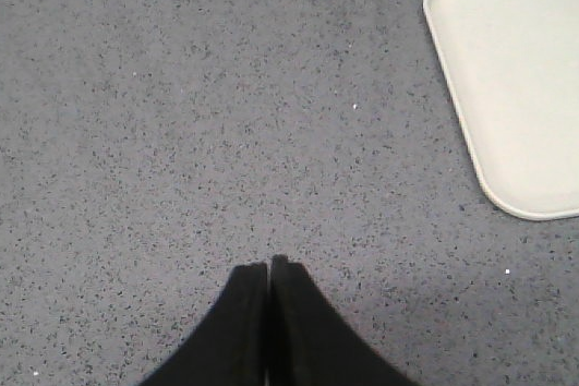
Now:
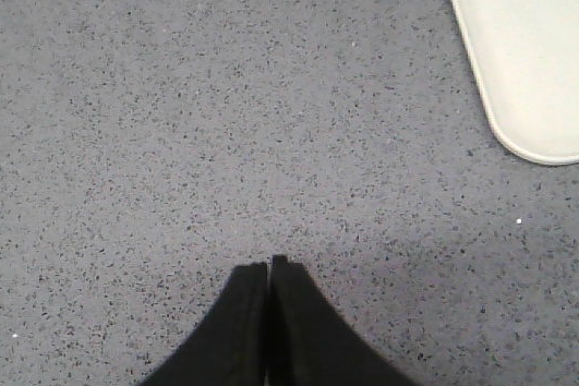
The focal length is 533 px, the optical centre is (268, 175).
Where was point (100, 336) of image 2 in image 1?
[117, 375]
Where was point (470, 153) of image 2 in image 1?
[462, 207]
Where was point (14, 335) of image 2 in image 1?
[35, 373]
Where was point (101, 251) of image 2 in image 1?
[120, 294]
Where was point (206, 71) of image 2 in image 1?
[220, 128]
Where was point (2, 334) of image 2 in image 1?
[24, 371]
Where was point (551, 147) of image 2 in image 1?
[535, 204]
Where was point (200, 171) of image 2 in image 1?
[213, 220]
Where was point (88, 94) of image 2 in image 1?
[110, 147]
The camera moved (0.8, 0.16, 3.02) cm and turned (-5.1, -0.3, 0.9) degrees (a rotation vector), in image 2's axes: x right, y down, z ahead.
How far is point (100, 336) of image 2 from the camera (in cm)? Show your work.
Match in image 1: (117, 375)
Lens distortion: small
With the camera's turn undone = (117, 375) rotated by (5.1, 0.3, -0.9) degrees = (127, 324)
Disparity in x = 127 - 100 = 27 px
Pixels from centre = 127 - 268 = -141 px
Depth = (focal length * move right - pixels from centre * move ahead) / disparity = (533 * 0.8 - (-141) * 3.02) / 27 = (426.4 - (-425.82)) / 27 = 852.22 / 27 = 31.6 cm
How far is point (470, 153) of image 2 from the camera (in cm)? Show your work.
Match in image 1: (462, 207)
Lens distortion: small
With the camera's turn undone = (462, 207) rotated by (5.1, 0.3, -0.9) degrees = (465, 156)
Disparity in x = 465 - 470 = -5 px, too small to triangulate
Estimated depth ~ 32.0 cm
